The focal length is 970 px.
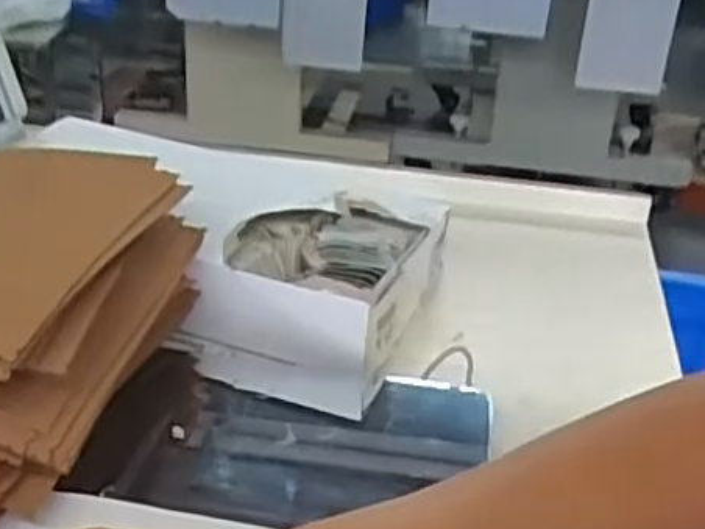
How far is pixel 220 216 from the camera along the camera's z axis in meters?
0.834

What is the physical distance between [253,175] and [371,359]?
0.963ft

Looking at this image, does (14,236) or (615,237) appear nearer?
(14,236)

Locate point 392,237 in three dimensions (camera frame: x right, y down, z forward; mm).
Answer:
(25, -17, 624)

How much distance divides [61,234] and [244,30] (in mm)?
2051

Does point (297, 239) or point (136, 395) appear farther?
point (297, 239)

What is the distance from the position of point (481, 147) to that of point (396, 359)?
7.321ft

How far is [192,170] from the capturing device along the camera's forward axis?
0.805 metres

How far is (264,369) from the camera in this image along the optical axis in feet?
1.874

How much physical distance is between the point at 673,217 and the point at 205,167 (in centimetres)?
218.1

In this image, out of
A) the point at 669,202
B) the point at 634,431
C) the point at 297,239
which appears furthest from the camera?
the point at 669,202

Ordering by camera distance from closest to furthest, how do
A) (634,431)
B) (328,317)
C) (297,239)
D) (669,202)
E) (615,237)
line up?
1. (634,431)
2. (328,317)
3. (297,239)
4. (615,237)
5. (669,202)

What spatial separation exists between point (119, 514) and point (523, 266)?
1.274ft

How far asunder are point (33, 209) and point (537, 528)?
366 mm

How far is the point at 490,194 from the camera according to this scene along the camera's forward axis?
2.497ft

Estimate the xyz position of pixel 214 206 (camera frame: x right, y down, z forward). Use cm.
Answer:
(-11.7, -4.8, 82.2)

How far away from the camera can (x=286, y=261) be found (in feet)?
2.004

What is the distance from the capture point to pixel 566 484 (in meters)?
0.388

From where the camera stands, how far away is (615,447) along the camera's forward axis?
39.8 cm

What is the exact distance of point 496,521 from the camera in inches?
14.45

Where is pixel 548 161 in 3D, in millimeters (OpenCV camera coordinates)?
(543, -284, 2733)

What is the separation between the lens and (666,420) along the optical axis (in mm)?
407

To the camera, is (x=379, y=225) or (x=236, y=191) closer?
(x=379, y=225)
